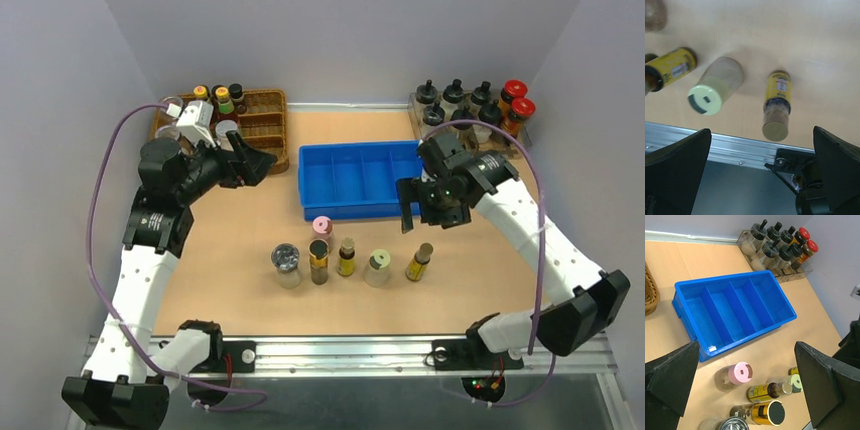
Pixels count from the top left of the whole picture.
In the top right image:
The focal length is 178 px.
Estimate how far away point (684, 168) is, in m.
0.102
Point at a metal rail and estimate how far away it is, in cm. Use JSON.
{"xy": [735, 148], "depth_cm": 42.2}
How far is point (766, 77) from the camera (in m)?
0.323
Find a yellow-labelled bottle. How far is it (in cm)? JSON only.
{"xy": [777, 105], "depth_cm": 21.8}
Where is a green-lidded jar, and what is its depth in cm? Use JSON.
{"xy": [713, 89], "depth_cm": 22.7}
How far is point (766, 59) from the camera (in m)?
0.306
